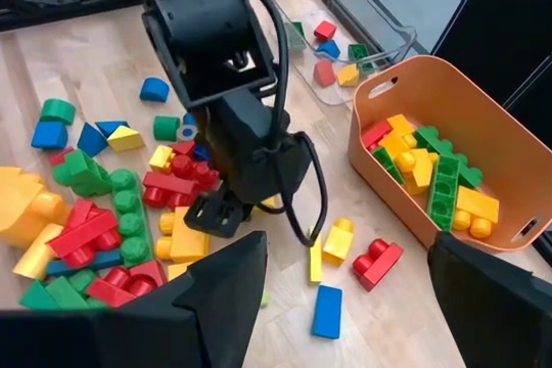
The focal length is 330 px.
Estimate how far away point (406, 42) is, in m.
0.560
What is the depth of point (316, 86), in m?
0.577
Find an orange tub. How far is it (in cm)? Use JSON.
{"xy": [432, 93], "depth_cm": 50.4}
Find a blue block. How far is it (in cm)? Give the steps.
Location: (325, 327)
Opposite edges: (324, 336), (332, 287)
Size in the image = √((332 − 324)² + (336 − 287)²) = 50 px
Physical size ≈ 5.7 cm
Depth = focal length × physical size ÷ size in the image = 330 × 5.7 ÷ 50 = 37.6 cm
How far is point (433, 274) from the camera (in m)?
0.101
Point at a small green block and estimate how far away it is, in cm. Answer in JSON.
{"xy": [37, 300], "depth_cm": 33.6}
